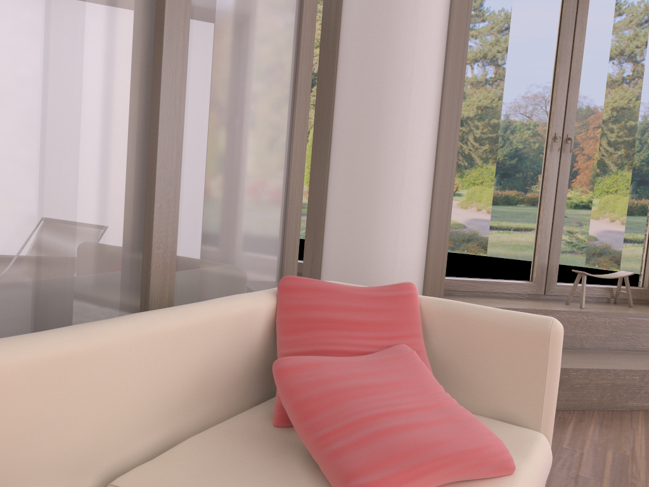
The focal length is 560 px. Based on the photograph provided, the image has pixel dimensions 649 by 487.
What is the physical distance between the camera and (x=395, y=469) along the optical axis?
1174 millimetres

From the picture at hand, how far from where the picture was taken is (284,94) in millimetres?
2118

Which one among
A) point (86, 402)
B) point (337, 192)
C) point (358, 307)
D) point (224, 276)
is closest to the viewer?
point (86, 402)

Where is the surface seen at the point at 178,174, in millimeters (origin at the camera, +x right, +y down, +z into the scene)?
(-432, -205, 1663)

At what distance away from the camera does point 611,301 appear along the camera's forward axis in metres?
3.97

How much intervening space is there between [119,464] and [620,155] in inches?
148

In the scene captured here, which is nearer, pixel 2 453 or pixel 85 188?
pixel 2 453

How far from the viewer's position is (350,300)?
5.82 ft

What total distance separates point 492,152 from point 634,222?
119 centimetres

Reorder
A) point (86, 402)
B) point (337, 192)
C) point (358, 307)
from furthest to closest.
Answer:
point (337, 192) → point (358, 307) → point (86, 402)

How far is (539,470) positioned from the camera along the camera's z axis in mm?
1456

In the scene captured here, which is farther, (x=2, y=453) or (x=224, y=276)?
(x=224, y=276)

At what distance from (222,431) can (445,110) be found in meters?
2.33

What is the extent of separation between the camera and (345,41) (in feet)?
11.0

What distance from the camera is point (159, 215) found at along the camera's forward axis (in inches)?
63.7

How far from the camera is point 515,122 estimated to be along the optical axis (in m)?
3.69

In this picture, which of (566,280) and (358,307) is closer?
(358,307)

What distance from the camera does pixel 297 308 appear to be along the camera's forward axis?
1726 millimetres

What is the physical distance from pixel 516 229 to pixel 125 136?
2884 mm

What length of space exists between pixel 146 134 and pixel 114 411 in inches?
31.0

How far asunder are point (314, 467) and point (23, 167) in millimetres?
973

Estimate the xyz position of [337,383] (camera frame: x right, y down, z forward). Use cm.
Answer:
(3, 35, 141)

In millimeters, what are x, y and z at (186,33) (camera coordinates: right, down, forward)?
(-400, -609, 1630)
